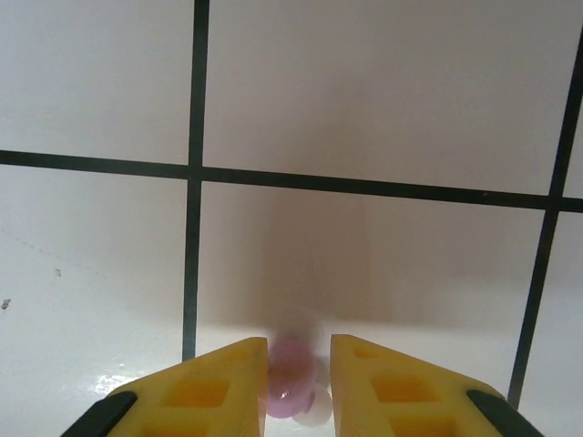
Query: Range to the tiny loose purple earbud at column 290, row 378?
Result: 0.100 meters
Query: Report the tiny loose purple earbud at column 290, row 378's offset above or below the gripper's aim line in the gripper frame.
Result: down by 0.011 meters
